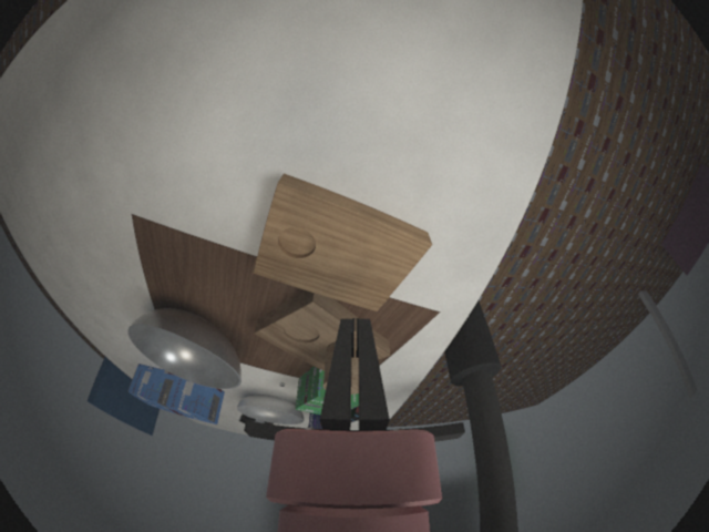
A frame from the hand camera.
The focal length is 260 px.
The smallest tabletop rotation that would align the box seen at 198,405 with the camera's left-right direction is 4°.
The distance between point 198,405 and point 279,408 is 17.2 cm.
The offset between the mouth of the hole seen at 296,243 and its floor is 0.5 cm.
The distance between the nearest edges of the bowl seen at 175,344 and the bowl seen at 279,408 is 13.3 cm.
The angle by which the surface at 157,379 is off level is 90°.
